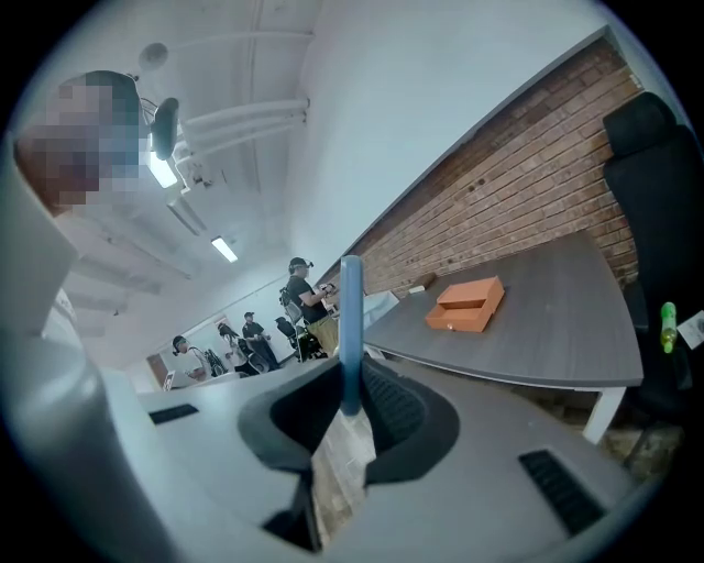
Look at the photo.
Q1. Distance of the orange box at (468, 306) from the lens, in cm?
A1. About 56 cm

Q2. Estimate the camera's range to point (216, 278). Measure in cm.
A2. About 351 cm

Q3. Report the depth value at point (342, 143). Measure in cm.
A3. About 109 cm

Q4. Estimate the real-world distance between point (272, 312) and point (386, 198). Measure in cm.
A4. About 388 cm

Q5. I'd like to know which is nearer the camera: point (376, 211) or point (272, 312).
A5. Point (376, 211)

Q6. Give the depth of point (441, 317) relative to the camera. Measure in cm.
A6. About 66 cm

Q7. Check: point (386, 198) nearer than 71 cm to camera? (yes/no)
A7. No

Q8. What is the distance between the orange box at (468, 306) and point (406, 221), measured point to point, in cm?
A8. About 85 cm

